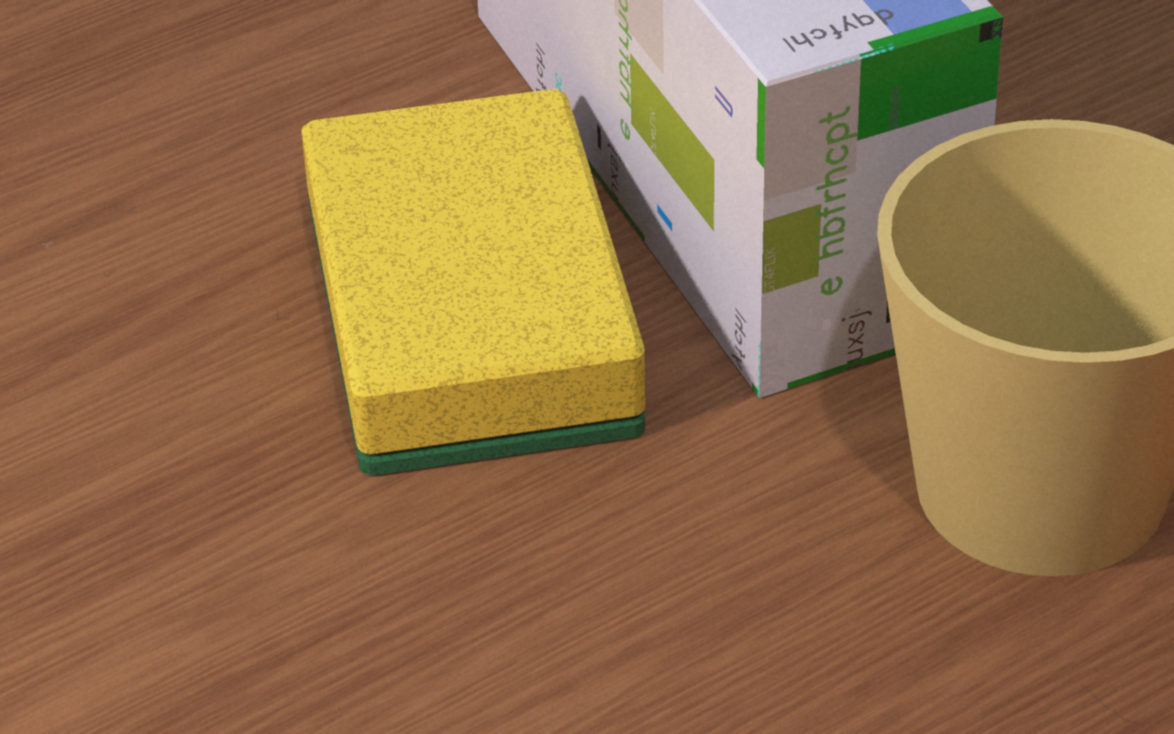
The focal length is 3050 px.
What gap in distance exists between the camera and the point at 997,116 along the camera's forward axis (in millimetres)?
815

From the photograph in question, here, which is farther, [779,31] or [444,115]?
[444,115]

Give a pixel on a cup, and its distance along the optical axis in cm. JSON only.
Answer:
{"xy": [1048, 280], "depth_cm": 70.8}

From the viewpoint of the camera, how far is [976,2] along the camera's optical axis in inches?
27.22

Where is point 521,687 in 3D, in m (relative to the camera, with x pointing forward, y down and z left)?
(0.667, 0.070, 0.014)

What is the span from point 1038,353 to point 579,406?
0.13m

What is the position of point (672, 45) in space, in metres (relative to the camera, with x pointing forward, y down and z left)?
(0.717, -0.076, -0.020)

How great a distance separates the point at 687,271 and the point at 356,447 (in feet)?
0.32

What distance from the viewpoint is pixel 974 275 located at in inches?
27.68

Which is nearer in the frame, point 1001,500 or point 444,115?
point 1001,500

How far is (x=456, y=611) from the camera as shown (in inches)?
26.93

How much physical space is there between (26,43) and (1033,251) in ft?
1.00

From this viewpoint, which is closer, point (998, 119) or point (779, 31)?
point (779, 31)

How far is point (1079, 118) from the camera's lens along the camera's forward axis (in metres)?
0.81

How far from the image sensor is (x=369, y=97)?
0.83 m

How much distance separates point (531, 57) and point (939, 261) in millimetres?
168

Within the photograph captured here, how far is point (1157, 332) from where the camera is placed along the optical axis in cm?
69.9

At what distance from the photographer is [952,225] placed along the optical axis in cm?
69.2
